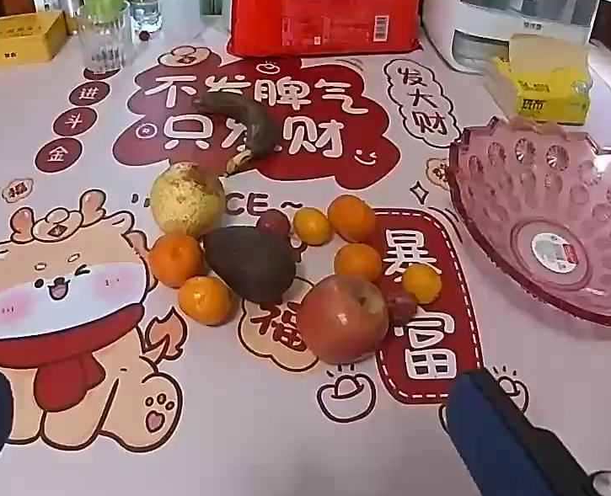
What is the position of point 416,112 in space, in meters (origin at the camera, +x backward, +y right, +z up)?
(-0.648, 0.148, 0.173)

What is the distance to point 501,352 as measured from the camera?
41.4 centimetres

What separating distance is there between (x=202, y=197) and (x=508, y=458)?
377mm

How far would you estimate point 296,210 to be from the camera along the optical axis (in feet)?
1.656

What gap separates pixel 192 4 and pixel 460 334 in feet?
1.993

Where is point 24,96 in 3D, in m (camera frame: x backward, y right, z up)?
(-0.614, -0.382, 0.209)

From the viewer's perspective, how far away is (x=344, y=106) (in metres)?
0.640

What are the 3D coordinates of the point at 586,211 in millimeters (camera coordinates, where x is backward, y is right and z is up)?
(-522, 318, 37)

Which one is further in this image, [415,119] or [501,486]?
[415,119]

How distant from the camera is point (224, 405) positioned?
36.2cm

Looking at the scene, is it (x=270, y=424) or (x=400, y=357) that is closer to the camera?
(x=270, y=424)

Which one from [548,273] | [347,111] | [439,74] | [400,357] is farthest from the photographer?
[439,74]

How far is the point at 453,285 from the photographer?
459 millimetres

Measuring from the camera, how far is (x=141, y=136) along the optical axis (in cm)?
56.6

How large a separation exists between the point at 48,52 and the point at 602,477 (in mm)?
815

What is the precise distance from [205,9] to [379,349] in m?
0.692

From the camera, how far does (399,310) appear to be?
41.0cm

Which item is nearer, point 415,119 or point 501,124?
point 501,124

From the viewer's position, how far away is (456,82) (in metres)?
0.717

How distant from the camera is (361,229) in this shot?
459 millimetres

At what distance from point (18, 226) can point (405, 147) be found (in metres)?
0.433

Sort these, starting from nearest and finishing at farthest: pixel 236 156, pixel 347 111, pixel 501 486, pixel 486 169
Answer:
pixel 501 486, pixel 486 169, pixel 236 156, pixel 347 111

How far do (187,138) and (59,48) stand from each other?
13.53 inches
